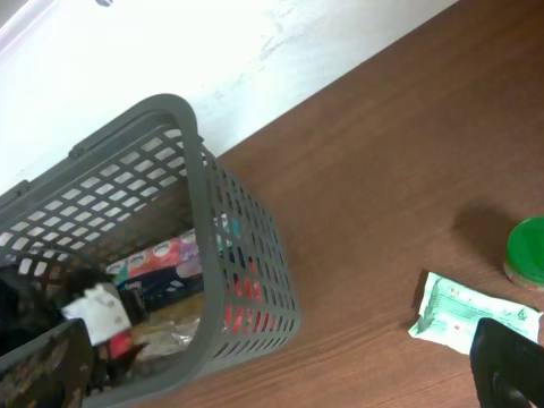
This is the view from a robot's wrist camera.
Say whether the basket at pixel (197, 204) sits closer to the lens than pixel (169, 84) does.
yes
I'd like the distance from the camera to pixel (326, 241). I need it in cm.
56.0 cm
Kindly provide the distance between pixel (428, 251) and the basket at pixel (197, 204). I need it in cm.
32.5 cm
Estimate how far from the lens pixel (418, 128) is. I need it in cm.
55.1 cm
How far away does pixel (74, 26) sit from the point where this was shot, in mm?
454 mm
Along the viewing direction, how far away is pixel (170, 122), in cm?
42.4 cm
